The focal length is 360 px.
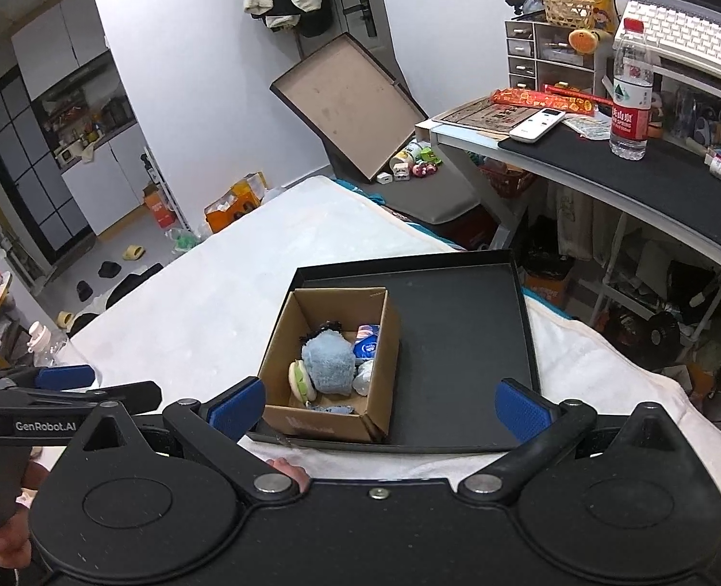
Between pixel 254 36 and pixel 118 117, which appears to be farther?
pixel 118 117

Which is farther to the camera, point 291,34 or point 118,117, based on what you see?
point 118,117

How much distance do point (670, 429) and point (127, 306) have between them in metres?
1.08

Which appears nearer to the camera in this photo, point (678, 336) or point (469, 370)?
point (469, 370)

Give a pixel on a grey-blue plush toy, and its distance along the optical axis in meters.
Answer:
[329,364], 0.471 meters

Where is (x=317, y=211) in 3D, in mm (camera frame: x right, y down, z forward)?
(-112, -211, 915)

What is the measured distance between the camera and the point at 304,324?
1.937ft

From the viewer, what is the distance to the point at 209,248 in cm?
93.4

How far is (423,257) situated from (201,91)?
61.07 inches

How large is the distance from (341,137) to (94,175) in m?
2.45

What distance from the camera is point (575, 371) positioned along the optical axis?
43.7cm

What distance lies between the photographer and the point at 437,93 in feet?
3.54

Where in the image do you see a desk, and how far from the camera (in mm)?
(634, 169), 382 mm

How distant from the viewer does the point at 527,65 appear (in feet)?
2.04

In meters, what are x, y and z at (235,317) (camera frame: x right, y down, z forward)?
(-0.257, 0.051, 0.704)

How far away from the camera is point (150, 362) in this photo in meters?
0.67

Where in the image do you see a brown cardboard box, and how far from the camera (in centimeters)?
(384,356), 46.7 centimeters

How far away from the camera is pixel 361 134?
1.01 m

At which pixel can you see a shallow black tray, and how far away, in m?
(466, 342), 0.532 m

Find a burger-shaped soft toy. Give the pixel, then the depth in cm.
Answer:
(300, 380), 48.2 cm

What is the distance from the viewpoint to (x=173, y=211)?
7.150 feet

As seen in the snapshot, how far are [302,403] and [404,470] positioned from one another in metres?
0.18
